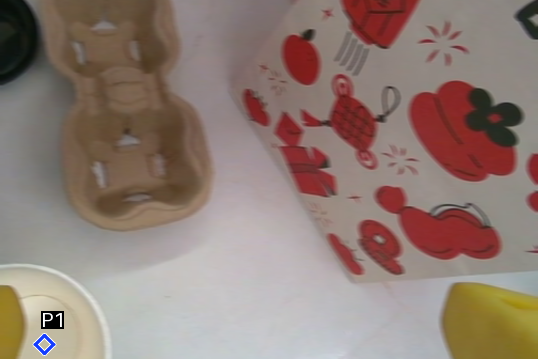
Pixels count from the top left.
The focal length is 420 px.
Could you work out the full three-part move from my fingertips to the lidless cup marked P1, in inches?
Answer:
left 4.8, then down 6.5, then forward 4.8
